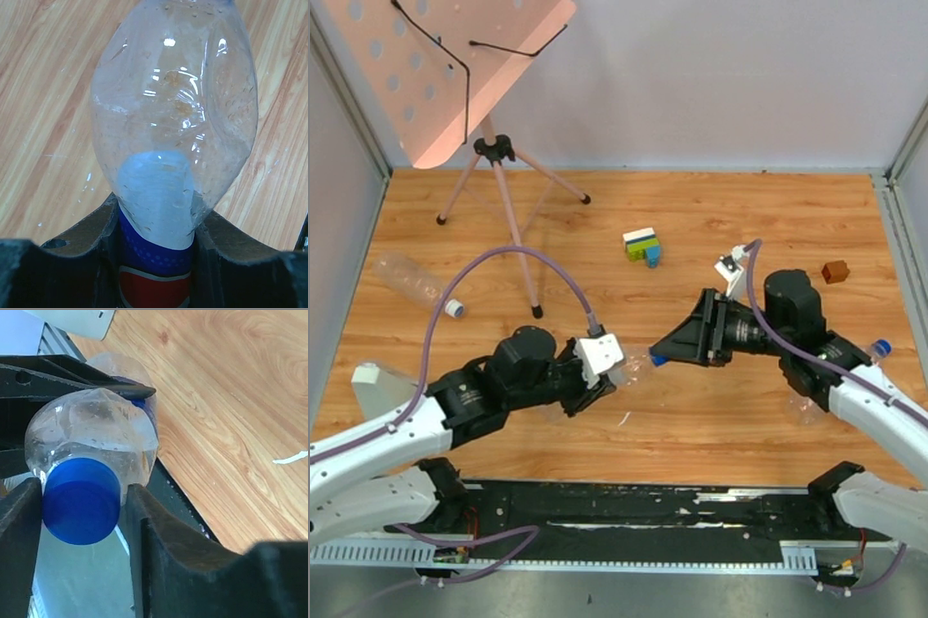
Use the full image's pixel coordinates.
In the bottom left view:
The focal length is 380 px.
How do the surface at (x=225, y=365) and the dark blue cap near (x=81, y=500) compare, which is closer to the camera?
Out of the surface at (x=225, y=365) and the dark blue cap near (x=81, y=500), closest to the camera is the dark blue cap near (x=81, y=500).
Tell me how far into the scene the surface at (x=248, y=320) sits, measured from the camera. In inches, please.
The distance from the camera to the surface at (x=248, y=320) is 13.4 in.
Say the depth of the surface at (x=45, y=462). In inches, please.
The surface at (x=45, y=462) has a depth from the camera of 6.9 in.
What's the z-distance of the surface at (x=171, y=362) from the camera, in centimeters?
From the lens, the surface at (x=171, y=362) is about 42.6 cm away.
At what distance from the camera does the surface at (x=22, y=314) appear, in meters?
From the lens, the surface at (x=22, y=314) is about 0.696 m away.
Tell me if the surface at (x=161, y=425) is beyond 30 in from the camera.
Nope
